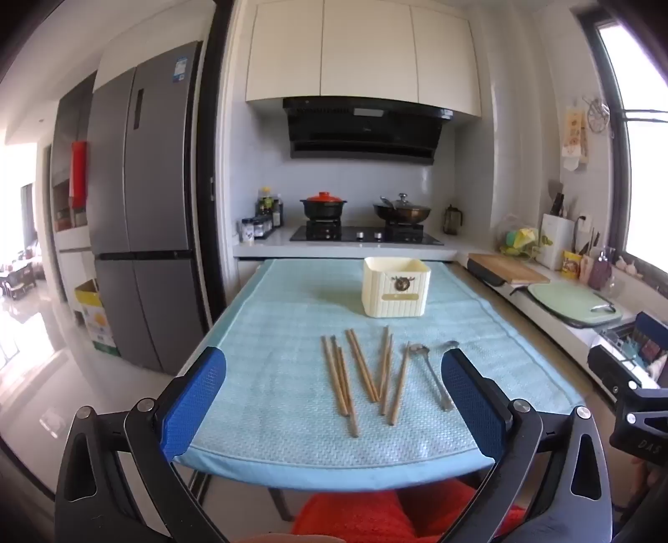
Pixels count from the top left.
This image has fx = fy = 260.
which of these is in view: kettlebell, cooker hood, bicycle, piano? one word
Hood
What's the range from the camera to the table at pixel x=259, y=464? [inches]
10.5
So which is further, the wooden chopsticks at pixel x=363, y=369 or the blue cloth at pixel x=272, y=326?
blue cloth
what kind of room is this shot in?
It's a home kitchen.
Quick check: how far is the cream holder at pixel x=395, y=291 from the table at pixel x=259, y=464? [inches]
19.2
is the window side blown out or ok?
The window on the right is blown out to white.
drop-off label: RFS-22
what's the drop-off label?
The drop-off label is RFS-22.
